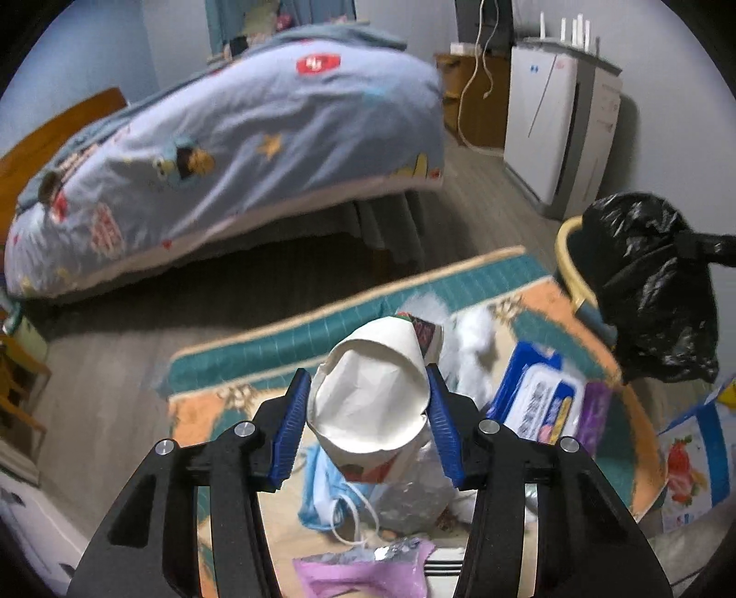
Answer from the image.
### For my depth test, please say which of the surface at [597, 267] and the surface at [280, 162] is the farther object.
The surface at [280, 162] lies farther out.

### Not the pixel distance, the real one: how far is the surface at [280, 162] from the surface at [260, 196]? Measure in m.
Close to 0.070m.

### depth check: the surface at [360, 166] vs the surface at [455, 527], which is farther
The more distant is the surface at [360, 166].

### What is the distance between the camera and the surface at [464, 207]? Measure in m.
I'd estimate 0.848m.

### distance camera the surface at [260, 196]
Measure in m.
0.429m.

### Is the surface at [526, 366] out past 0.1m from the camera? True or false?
true

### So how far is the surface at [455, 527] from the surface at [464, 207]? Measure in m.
The distance is about 0.874m.

